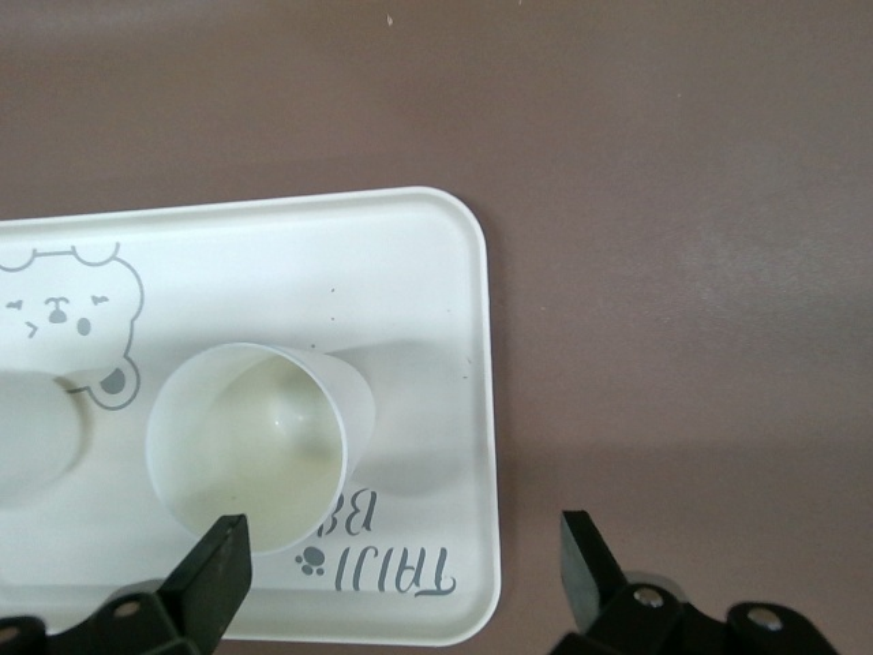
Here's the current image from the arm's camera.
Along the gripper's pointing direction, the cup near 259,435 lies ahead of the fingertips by 10.9 cm.
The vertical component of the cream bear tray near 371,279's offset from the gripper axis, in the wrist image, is 7.3 cm up.
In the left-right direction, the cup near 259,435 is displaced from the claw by 8.1 cm to the left.
